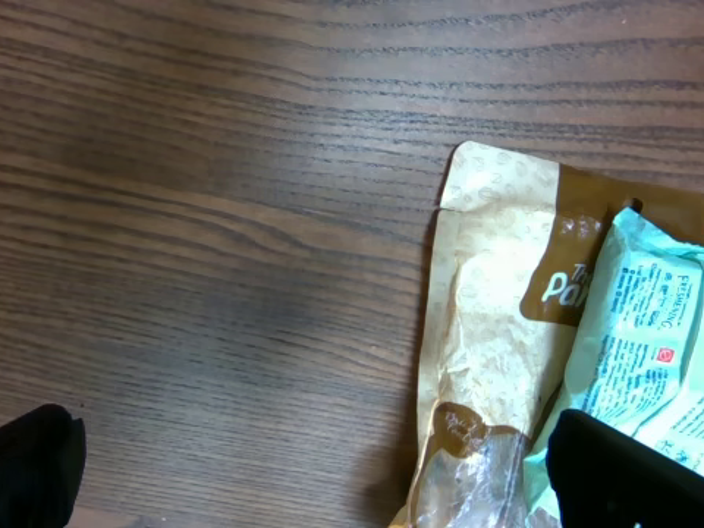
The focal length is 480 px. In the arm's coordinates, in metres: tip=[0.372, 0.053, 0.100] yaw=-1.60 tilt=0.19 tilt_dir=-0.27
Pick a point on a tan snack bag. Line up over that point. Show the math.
Tan snack bag: at (528, 211)
Where the gripper would land: (289, 277)
Gap right in the image ≈ 0.094 m
Gap up in the image ≈ 0.029 m
Image right, in the arm's axes = (cos(yaw), sin(yaw)) = (cos(-1.60), sin(-1.60)) = (-0.029, -1.000)
Image up, in the arm's axes = (-sin(yaw), cos(yaw)) = (1.000, -0.029)
Move = gap right · image right + gap up · image up = 0.094 · (-0.029, -1.000) + 0.029 · (1.000, -0.029) = (0.026, -0.095) m
New position = tip + move = (0.372, 0.053) + (0.026, -0.095) = (0.398, -0.042) m
Length of the move = √(0.026² + (-0.095)²) = 0.098 m
Lined up to begin with (within 0.02 m)? 0.098 ≥ 0.02, so no
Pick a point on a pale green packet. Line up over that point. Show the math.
Pale green packet: at (669, 367)
Where the gripper would land: (289, 277)
Gap right in the image ≈ 0.140 m
Gap up in the image ≈ -0.024 m
Image right, in the arm's axes = (cos(yaw), sin(yaw)) = (cos(-1.60), sin(-1.60)) = (-0.029, -1.000)
Image up, in the arm's axes = (-sin(yaw), cos(yaw)) = (1.000, -0.029)
Move = gap right · image right + gap up · image up = 0.140 · (-0.029, -1.000) + (-0.024) · (1.000, -0.029) = (-0.028, -0.139) m
New position = tip + move = (0.372, 0.053) + (-0.028, -0.139) = (0.344, -0.086) m
Length of the move = √((-0.028)² + (-0.139)²) = 0.142 m
Lined up to begin with (within 0.02 m)? 0.142 ≥ 0.02, so no
